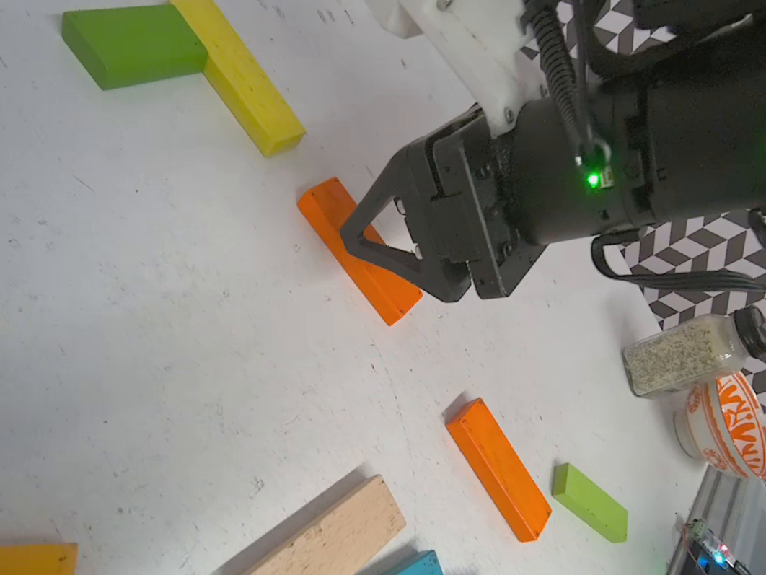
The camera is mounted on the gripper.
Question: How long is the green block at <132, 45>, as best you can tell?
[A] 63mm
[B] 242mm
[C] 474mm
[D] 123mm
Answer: A

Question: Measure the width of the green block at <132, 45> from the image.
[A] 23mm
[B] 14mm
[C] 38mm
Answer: C

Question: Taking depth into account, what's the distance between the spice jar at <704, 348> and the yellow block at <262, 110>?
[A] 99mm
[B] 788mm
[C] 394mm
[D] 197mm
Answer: C

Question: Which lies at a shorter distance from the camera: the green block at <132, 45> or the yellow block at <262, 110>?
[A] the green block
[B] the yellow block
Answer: A

